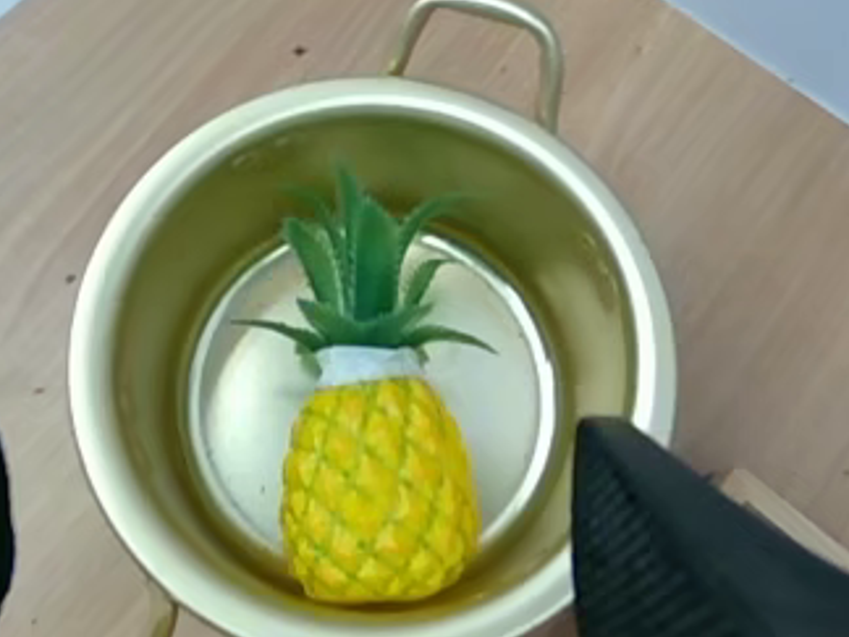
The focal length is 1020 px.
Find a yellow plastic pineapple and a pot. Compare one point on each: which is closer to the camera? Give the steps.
Yellow plastic pineapple: pixel (378, 475), depth ≈ 27.6 cm
Pot: pixel (184, 399), depth ≈ 32.8 cm
Depths: 27.6 < 32.8
Closer to the camera: yellow plastic pineapple
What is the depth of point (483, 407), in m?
0.334
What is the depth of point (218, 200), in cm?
31.6
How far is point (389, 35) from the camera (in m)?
0.404
